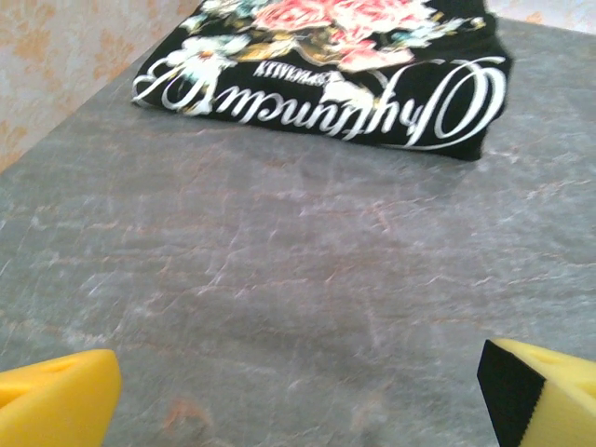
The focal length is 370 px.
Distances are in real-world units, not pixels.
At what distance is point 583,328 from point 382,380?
0.342ft

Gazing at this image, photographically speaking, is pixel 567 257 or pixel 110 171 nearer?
pixel 567 257

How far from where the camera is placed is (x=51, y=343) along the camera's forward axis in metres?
0.162

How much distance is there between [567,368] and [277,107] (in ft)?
0.659

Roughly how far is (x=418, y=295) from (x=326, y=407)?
0.071m

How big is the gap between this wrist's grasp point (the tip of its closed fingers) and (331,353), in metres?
0.076

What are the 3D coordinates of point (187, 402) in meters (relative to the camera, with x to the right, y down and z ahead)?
(-0.044, 0.074, 0.150)

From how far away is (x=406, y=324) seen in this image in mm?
173

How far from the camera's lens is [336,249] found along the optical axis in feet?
0.647

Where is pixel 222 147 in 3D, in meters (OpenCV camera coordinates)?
(-0.047, -0.050, 0.241)

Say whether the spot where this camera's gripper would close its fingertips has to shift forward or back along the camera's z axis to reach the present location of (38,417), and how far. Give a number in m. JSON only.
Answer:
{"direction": "back", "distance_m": 0.026}

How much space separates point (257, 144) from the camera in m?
0.244

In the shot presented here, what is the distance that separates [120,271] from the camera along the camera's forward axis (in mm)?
185

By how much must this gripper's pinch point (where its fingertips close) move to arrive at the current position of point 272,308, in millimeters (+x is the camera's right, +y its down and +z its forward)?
(-11, 6, 82)

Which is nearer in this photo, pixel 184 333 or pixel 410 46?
pixel 184 333

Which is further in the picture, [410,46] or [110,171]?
[410,46]

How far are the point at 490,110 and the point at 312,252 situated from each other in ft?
0.414

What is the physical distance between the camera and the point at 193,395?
0.498ft

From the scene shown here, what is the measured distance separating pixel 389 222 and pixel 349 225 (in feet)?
0.077

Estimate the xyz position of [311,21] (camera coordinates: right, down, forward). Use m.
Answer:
(0.013, -0.151, 0.271)

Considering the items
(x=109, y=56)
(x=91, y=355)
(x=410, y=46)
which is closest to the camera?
(x=91, y=355)

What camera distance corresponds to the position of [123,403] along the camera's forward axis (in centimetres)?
14.9

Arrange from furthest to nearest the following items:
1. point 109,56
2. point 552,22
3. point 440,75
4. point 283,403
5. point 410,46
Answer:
1. point 552,22
2. point 109,56
3. point 410,46
4. point 440,75
5. point 283,403

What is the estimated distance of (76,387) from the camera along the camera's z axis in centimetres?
7.8

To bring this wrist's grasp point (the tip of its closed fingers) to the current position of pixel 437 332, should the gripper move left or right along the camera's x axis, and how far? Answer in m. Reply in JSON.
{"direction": "right", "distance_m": 0.066}

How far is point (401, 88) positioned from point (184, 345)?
18.2 centimetres

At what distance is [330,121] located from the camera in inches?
8.87
